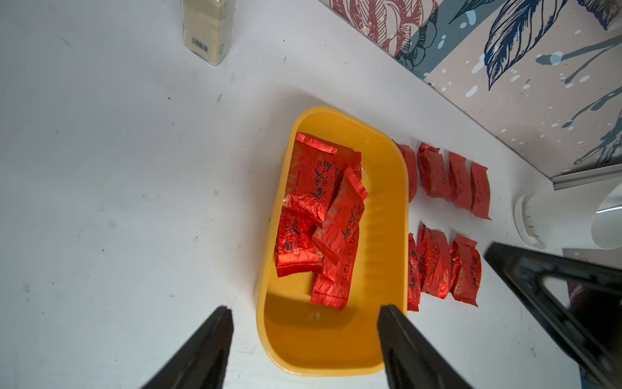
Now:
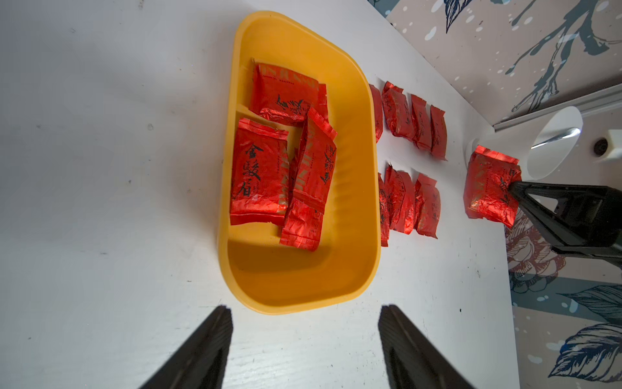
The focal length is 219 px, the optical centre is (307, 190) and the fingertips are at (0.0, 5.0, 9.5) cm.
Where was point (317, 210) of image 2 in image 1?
[346, 270]
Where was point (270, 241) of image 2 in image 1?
[301, 297]
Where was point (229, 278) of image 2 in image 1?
[261, 328]
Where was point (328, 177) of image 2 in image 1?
[349, 233]
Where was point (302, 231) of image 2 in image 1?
[331, 291]
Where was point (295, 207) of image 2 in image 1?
[325, 268]
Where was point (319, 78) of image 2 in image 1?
[355, 147]
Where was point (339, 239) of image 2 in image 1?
[366, 303]
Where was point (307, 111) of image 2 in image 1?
[343, 172]
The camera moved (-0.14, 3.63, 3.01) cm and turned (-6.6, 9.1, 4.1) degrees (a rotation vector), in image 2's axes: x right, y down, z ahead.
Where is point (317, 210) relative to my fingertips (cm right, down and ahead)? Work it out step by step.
Same point in image 1: (346, 270)
Lens distortion: small, but non-square pixels can throw off triangulation
Estimated depth ~ 24.9 cm
Right of the camera = (x - centre x) * depth / focal length = (317 - 307) * 24.9 / 219 = 1.1 cm
Down from the camera = (y - centre y) * depth / focal length = (210 - 190) * 24.9 / 219 = 2.3 cm
From the fingertips = (right, down, depth) - fingertips = (1.1, 2.3, 24.9) - (0.0, 5.0, 9.5) = (1.1, -2.7, 15.4) cm
Is that point where the fingertips would close? no
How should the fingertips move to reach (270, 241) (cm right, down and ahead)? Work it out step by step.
Same point in image 1: (301, 297)
Lens distortion: small, but non-square pixels can throw off triangulation
Estimated depth ~ 23.0 cm
Right of the camera ~ -3.9 cm
Down from the camera ~ 5.1 cm
From the fingertips = (right, down, depth) - fingertips = (-3.9, 5.1, 23.0) - (0.0, 5.0, 9.5) = (-3.9, 0.1, 13.5) cm
Is that point where the fingertips would close? no
